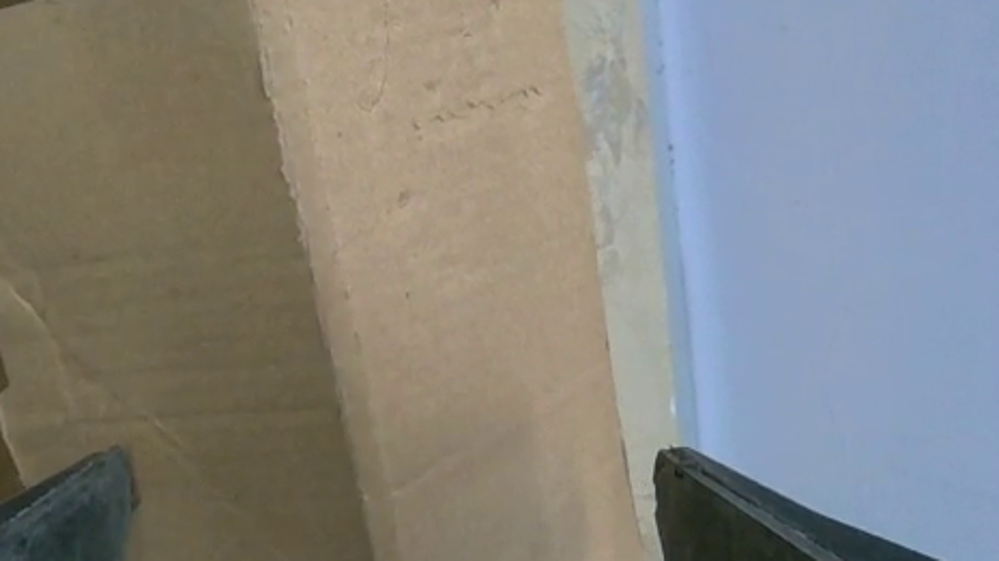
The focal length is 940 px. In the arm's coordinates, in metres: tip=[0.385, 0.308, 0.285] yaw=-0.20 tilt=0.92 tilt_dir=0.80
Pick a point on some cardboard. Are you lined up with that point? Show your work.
Cardboard: at (265, 138)
Going straight down, the gripper lands at: (394, 423)
Error right in the picture ≈ -0.028 m
Error up in the picture ≈ 0.043 m
Picture right, in the arm's axes = (cos(yaw), sin(yaw)) = (cos(-0.20), sin(-0.20)) = (0.980, -0.199)
Picture up, in the arm's axes = (-sin(yaw), cos(yaw)) = (0.199, 0.980)
Move = error right × picture right + error up × picture up = -0.028 × (0.980, -0.199) + 0.043 × (0.199, 0.980) = (-0.019, 0.048) m
Target = tip + move = (0.385, 0.308) + (-0.019, 0.048) = (0.366, 0.356) m
Length of the move = √((-0.019)² + 0.048²) = 0.052 m
Lined up (within 0.02 m)? 0.052 ≥ 0.02, so no
